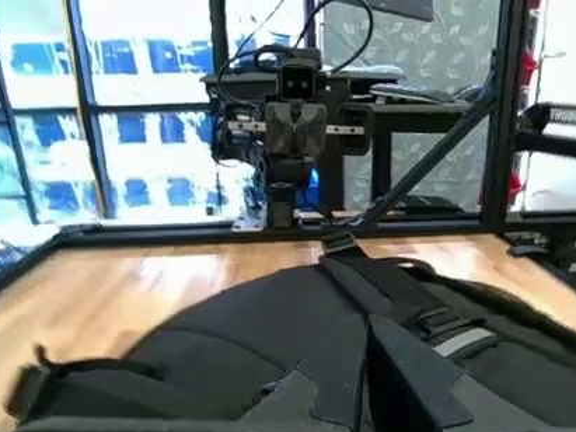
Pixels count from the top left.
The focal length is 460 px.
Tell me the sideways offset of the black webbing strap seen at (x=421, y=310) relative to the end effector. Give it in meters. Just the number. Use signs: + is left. -0.060
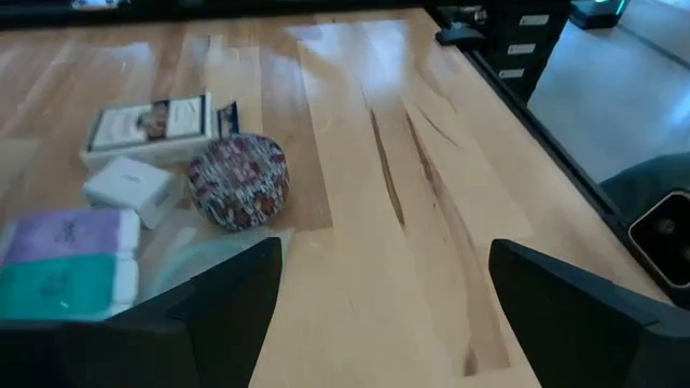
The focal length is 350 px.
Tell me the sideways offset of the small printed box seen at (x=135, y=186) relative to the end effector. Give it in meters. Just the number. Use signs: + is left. 0.150
